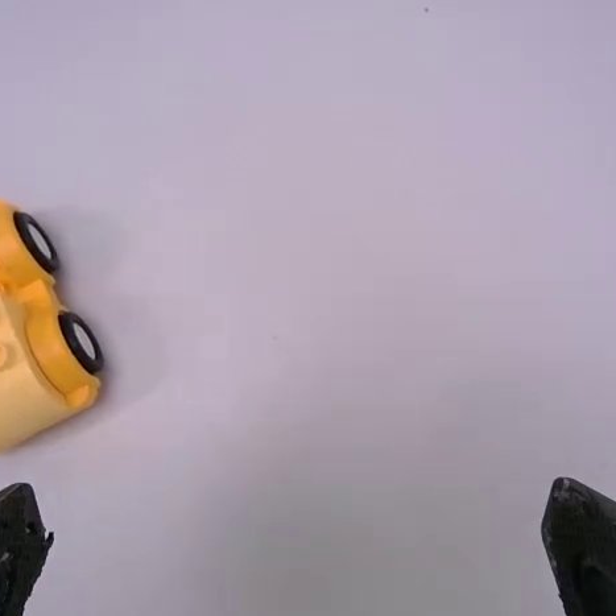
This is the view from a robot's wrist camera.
> Is the gripper going to be short of the pale yellow block at [0, 400] even after moving 20cm in the direction it points?
No
> So is the pale yellow block at [0, 400] left of the fingers, or right of them? Reply in plain English.
Left.
